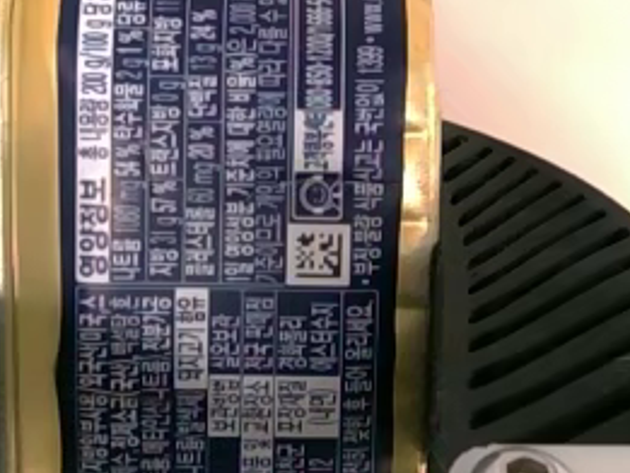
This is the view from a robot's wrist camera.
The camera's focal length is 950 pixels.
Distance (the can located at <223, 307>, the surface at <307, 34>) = 0.030m
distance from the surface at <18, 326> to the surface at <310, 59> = 0.042m
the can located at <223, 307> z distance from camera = 0.102m
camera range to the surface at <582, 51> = 0.385m
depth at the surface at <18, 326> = 0.101m
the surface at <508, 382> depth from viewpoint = 0.087m
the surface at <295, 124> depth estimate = 0.099m
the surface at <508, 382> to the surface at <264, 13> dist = 0.045m
